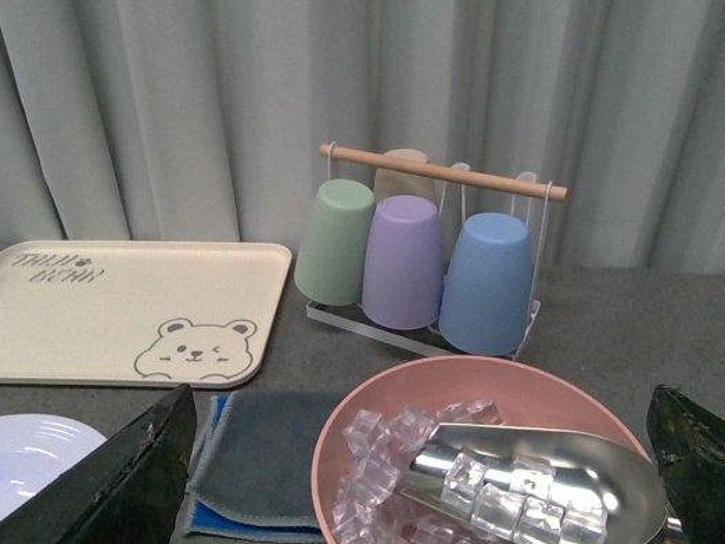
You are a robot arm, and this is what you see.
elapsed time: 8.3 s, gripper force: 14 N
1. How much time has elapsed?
The elapsed time is 8.3 s.
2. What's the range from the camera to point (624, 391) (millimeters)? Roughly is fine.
About 516 millimetres
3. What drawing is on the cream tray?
A winking bear
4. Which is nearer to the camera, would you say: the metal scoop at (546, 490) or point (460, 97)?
The metal scoop at (546, 490)
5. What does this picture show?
A robot gripper's dark fingers reach over a grey table with a pink bowl of clear ice-like cubes and a metal scoop, a rack of pastel cups, a cream tray, a white plate and a folded cloth.
